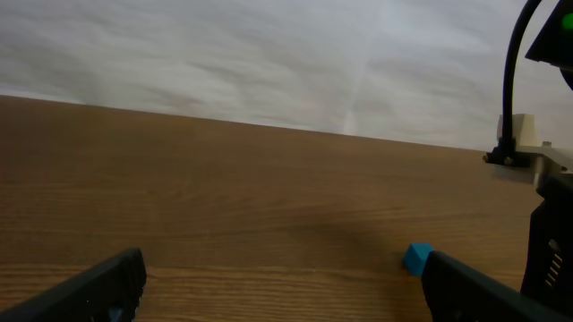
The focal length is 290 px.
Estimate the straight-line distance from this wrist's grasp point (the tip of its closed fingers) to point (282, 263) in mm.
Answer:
240

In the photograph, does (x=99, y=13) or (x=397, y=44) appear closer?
(x=99, y=13)

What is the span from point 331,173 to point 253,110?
23.0 centimetres

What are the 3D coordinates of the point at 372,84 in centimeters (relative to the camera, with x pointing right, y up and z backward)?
(20.2, 16.8, -62.9)

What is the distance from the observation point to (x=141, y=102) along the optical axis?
0.591 meters

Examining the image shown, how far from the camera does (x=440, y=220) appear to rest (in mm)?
448

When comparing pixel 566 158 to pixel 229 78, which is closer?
pixel 566 158

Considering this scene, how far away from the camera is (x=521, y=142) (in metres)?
0.219

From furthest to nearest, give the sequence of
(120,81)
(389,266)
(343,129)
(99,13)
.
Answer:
1. (343,129)
2. (120,81)
3. (99,13)
4. (389,266)

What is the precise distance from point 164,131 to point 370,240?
1.320ft

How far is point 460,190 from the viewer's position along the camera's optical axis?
543 mm

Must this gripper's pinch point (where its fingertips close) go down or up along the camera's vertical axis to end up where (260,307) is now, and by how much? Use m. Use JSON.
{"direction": "down", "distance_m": 0.102}

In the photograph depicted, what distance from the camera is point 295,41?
1.855 ft

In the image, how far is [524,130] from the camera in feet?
0.706

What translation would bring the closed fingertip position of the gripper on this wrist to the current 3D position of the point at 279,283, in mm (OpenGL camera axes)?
(-1, -91, -203)

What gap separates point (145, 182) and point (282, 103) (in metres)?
0.335

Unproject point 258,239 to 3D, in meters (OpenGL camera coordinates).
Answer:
(-0.026, -0.093, -0.349)

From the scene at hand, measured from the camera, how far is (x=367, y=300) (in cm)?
30.0

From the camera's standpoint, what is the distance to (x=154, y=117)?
0.586m

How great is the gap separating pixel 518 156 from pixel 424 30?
459 mm

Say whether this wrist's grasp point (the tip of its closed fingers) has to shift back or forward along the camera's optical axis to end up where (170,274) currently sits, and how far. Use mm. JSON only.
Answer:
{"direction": "forward", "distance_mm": 191}

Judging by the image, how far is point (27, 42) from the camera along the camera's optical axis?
50.6 centimetres

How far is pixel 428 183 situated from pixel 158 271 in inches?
18.95

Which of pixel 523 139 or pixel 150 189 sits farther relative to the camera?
pixel 150 189

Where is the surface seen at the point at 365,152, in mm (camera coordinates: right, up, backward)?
(182, 19, -618)

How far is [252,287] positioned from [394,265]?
0.178 m

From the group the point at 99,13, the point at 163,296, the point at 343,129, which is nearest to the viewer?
the point at 163,296
